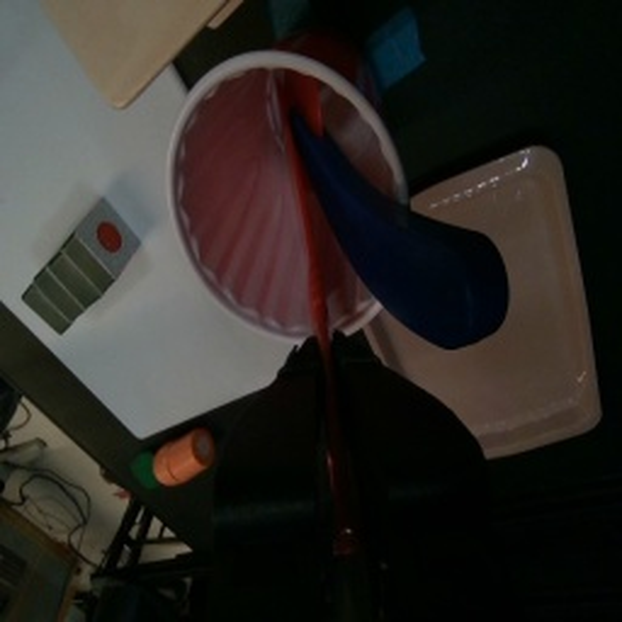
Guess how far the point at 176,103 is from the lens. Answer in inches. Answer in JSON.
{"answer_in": 9.8}
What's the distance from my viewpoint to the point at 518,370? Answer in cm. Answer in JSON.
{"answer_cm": 33.0}
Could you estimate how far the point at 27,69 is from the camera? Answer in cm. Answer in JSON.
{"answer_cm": 24.8}
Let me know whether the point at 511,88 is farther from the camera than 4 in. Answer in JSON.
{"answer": true}
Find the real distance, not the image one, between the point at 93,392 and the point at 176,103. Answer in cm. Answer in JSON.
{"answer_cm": 29.7}
